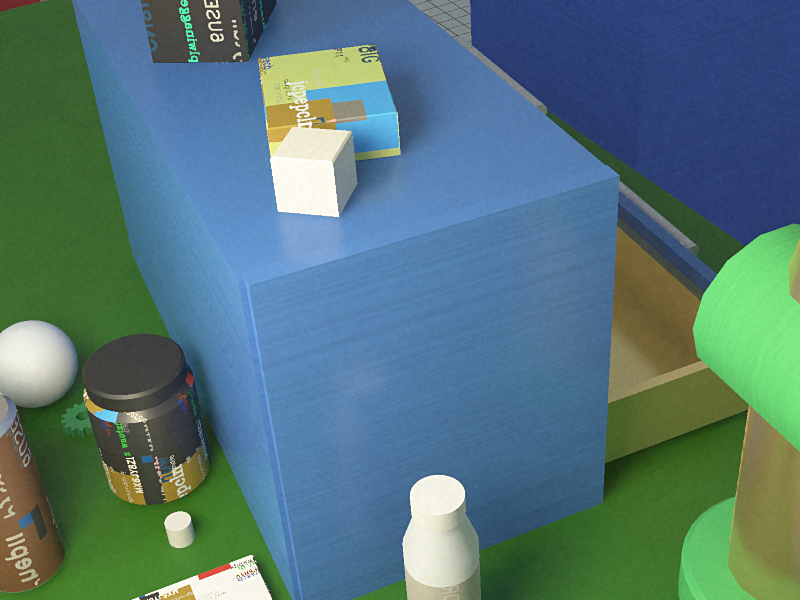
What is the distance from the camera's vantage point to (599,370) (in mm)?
733

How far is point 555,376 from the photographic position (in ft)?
2.361

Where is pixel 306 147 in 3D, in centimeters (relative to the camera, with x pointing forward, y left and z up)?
(63.2, 4.9, 8.1)

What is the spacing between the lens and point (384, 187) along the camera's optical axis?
66.1 cm

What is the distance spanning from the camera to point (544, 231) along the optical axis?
0.654m

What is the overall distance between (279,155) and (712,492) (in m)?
0.387

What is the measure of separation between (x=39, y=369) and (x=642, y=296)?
18.35 inches

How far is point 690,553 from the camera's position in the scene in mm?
721

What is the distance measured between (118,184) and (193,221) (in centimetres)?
36.5

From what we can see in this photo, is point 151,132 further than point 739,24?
No

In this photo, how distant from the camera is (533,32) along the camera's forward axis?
7.187 feet

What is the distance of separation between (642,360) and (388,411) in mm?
290

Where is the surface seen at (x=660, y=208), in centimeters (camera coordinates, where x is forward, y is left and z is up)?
(109.2, -23.8, 8.4)

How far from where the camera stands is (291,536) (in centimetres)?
70.4

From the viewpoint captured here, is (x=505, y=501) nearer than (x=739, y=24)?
Yes

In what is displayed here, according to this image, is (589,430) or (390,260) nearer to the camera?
(390,260)

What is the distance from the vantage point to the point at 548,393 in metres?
0.725
